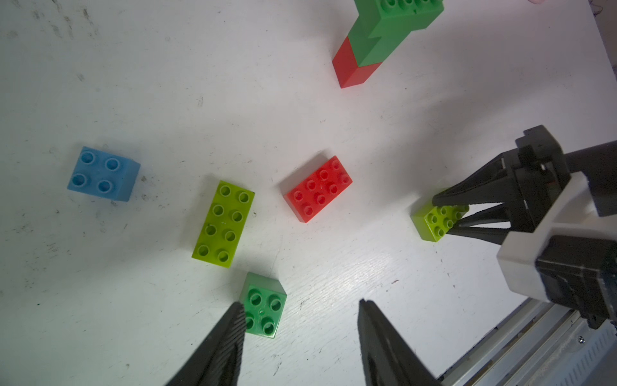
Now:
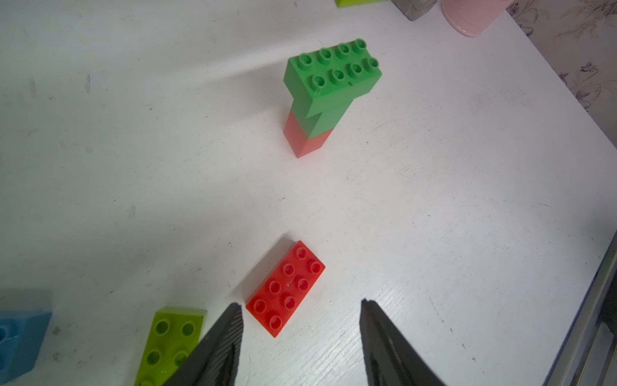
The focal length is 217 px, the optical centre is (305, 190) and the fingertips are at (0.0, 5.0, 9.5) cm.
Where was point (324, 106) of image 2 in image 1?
[385, 30]
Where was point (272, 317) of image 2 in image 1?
[306, 207]
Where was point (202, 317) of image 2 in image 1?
[254, 193]
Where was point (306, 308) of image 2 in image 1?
[330, 212]
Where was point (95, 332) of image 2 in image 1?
[171, 187]
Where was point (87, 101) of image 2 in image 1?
out of view
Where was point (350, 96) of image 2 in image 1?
[409, 28]
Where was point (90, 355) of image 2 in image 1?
[167, 203]
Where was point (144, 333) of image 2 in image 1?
[209, 196]
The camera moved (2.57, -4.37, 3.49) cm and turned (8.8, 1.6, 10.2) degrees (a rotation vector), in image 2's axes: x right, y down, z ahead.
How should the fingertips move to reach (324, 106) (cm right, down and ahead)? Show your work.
Same point in image 1: (385, 30)
Lens distortion: small, but non-square pixels can throw off triangulation
Depth by eye ~ 15.0 cm
Right of the camera ~ 1.4 cm
Down from the camera ~ -5.4 cm
Offset = (right, down, depth) - fingertips = (1.4, -5.4, 15.0) - (0.0, 5.0, 9.5) = (1.4, -10.4, 5.5) cm
If I closed now, would that point be between the fingertips? no
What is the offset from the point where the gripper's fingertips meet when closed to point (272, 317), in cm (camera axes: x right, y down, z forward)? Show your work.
Same point in image 1: (306, 207)
Lens distortion: small, but non-square pixels can throw off triangulation
Depth by eye ~ 15.9 cm
Right of the camera ~ -2.4 cm
Down from the camera ~ 8.8 cm
Offset = (right, down, depth) - fingertips = (-2.4, 8.8, 15.9) - (0.0, 5.0, 9.5) = (-2.4, 3.8, 6.4) cm
If I closed now, would that point be between the fingertips? no
